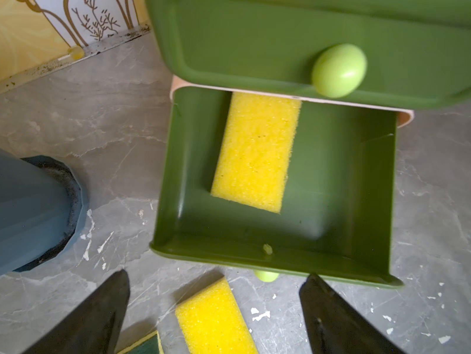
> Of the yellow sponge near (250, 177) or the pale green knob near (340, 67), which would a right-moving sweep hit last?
the pale green knob
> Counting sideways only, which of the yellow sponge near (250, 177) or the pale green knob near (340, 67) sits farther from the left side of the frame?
the pale green knob
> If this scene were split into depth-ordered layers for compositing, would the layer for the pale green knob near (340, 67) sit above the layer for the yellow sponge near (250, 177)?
yes
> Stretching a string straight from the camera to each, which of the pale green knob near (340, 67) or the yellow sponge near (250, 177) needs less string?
the pale green knob
